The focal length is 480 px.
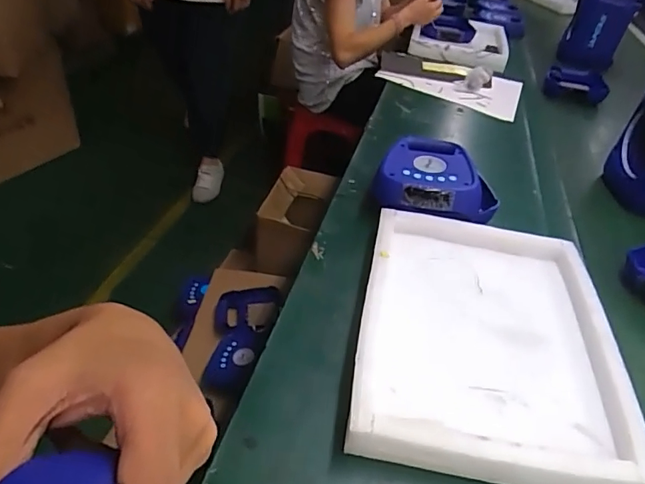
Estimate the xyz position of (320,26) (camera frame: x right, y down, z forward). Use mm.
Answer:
(-4, -658, 1455)

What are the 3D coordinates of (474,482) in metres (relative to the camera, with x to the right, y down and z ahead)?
(0.143, 0.224, 0.452)

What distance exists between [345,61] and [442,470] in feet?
3.968

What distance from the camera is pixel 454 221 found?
0.699 m

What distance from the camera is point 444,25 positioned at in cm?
152.8

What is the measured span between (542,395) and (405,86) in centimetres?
91.6

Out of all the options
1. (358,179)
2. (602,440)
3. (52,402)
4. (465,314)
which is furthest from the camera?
(358,179)

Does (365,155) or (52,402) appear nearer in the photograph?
(52,402)

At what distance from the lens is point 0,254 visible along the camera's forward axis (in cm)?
190.6

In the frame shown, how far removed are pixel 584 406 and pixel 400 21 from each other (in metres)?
1.221

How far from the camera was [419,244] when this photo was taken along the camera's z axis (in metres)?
0.682

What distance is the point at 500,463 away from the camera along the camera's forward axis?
43.0 centimetres

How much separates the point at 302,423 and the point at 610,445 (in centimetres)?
30.8

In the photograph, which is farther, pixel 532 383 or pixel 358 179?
pixel 358 179

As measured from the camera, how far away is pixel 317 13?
142.5 cm

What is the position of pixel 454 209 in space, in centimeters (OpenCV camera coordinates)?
(19.6, -4.9, 70.2)

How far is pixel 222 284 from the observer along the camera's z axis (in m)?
1.451

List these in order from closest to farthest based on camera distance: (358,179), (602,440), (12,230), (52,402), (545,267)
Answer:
1. (52,402)
2. (602,440)
3. (545,267)
4. (358,179)
5. (12,230)

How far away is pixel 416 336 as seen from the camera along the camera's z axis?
55.1 cm

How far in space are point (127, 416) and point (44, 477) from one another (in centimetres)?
3.6

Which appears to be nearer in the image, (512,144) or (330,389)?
(330,389)

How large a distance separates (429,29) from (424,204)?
106.5 centimetres

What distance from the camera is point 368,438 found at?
0.442 metres
